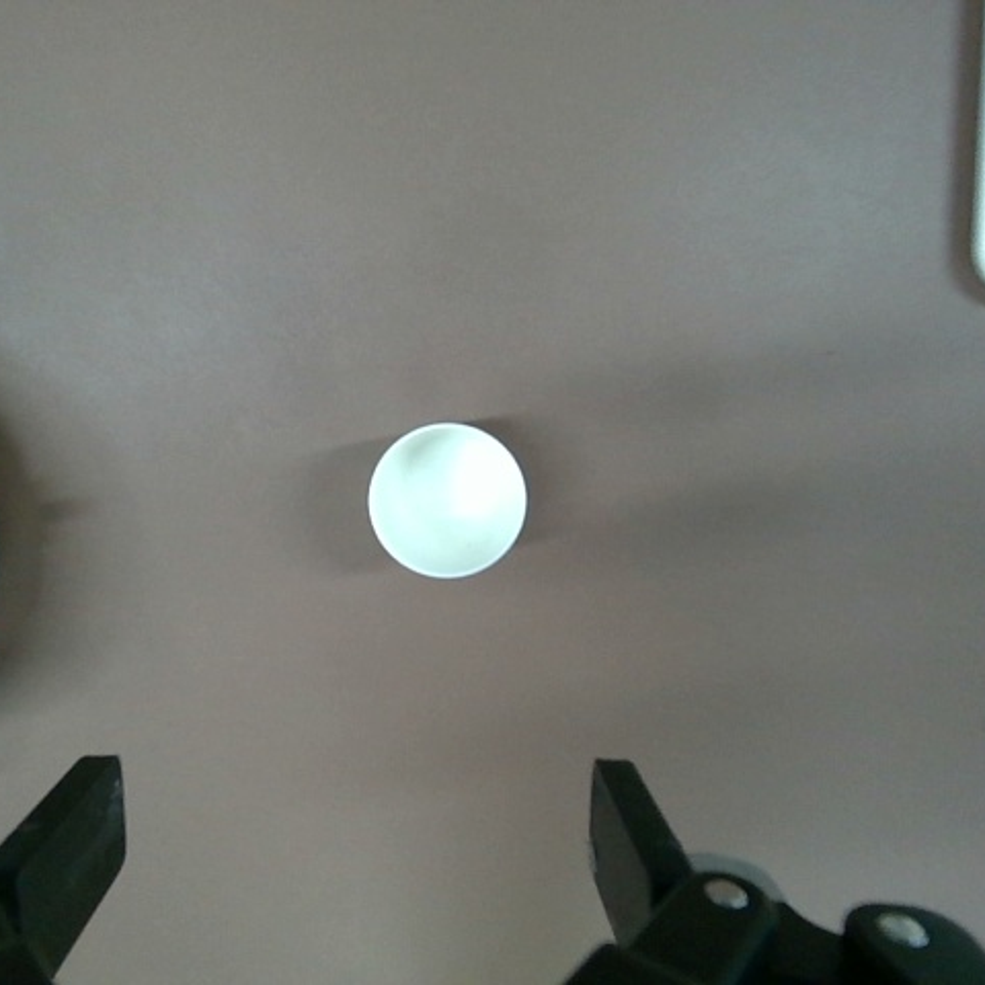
- Is the width of the white cup above 4cm?
= yes
- The white cup is how far from the camera? Answer in cm. Just the number.
= 42
